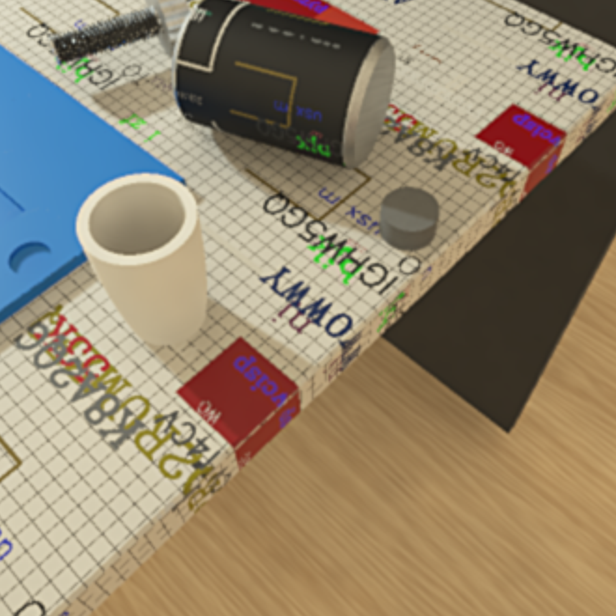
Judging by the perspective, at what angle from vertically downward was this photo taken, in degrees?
34 deg
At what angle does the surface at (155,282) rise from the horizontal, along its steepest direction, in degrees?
88 deg
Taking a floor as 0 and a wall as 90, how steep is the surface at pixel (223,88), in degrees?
67 deg
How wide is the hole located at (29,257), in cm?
2 centimeters
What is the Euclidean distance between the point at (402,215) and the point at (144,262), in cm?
15 centimeters
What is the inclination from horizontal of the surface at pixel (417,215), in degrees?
0 deg
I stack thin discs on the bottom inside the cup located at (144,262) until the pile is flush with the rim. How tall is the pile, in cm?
7 centimeters
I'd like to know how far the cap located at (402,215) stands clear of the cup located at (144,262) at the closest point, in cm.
10 centimeters
